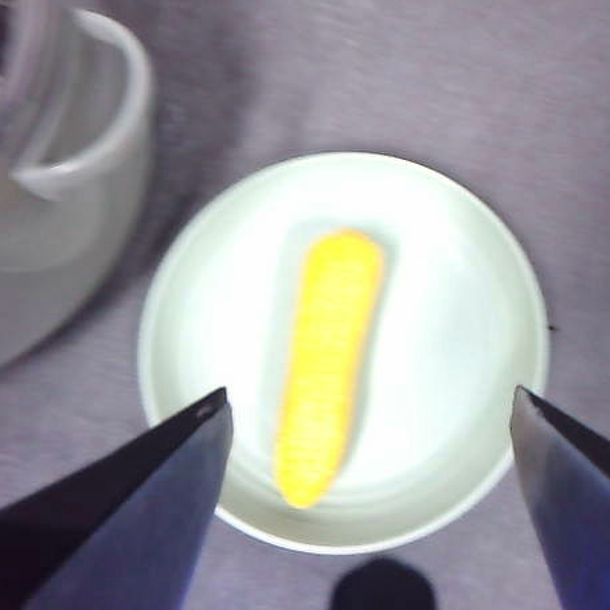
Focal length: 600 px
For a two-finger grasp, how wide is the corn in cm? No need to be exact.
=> 3 centimeters or so.
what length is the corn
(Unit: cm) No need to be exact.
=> I'd say 13 centimeters.
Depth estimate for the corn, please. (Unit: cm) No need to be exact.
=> Looks like 28 centimeters.
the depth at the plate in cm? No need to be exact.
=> 33 centimeters, roughly.
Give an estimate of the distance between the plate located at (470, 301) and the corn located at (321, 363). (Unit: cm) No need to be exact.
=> roughly 9 centimeters
